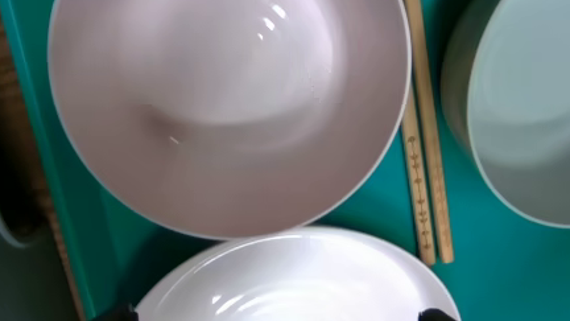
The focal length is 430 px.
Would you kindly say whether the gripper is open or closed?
The gripper appears to be open, with its dark tips far apart at the bottom edge.

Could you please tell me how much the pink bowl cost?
I'm afraid I can't tell the bowl's price from the photo.

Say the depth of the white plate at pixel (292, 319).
It's about 233mm away.

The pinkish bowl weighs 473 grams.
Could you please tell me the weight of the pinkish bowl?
The pinkish bowl weighs 473 grams.

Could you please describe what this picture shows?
The picture looks down on a teal tray holding a pinkish bowl, a glossy white dish, a pale bowl or cup at the right, and a pair of wooden chopsticks.

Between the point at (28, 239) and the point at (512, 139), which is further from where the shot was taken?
My answer is the point at (512, 139).

